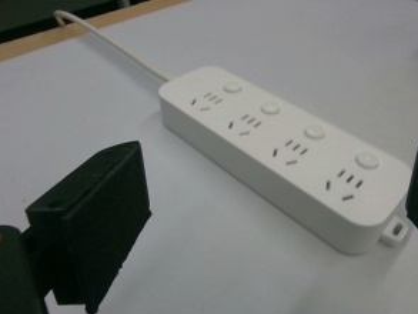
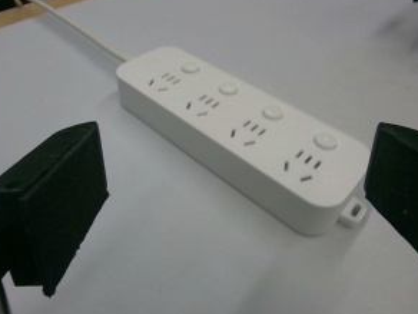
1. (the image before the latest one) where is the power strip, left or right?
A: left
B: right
B: right
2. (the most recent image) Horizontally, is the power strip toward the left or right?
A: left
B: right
B: right
